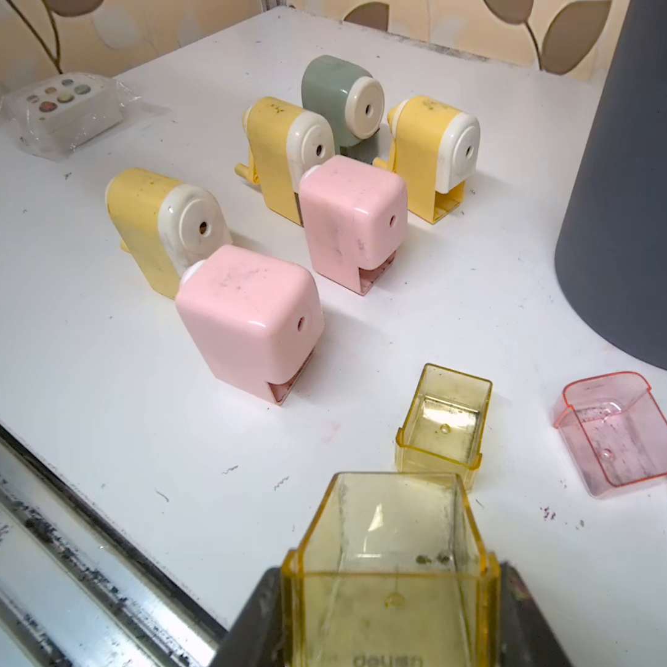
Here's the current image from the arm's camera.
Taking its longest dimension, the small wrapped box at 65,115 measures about 13 cm.
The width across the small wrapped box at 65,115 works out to 8 cm.
